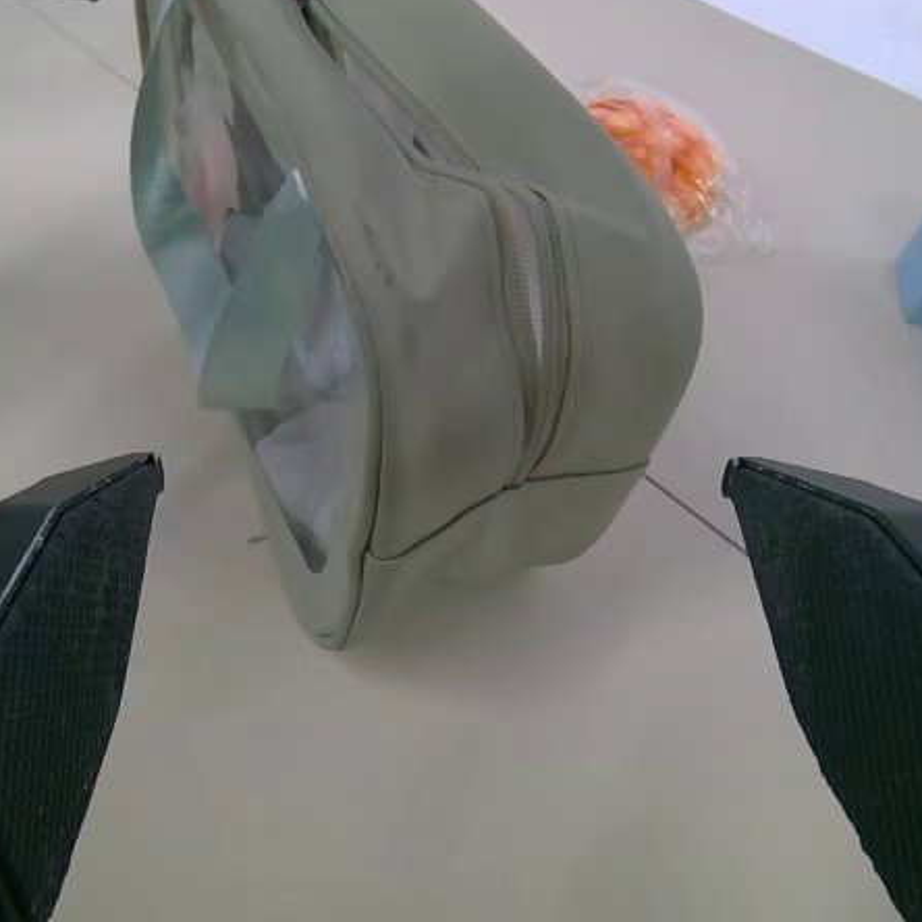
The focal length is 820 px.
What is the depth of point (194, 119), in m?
0.241
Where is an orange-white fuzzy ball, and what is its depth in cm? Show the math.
Position in the image: (661, 144)
Endpoints: (626, 93), (718, 211)
Apparent size = √((718 − 626)² + (211 − 93)²) = 150 px
Physical size ≈ 8.1 cm
Depth = focal length × physical size ÷ apparent size = 820 × 8.1 ÷ 150 = 44.3 cm
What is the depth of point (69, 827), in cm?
7.3
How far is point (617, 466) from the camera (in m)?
0.204
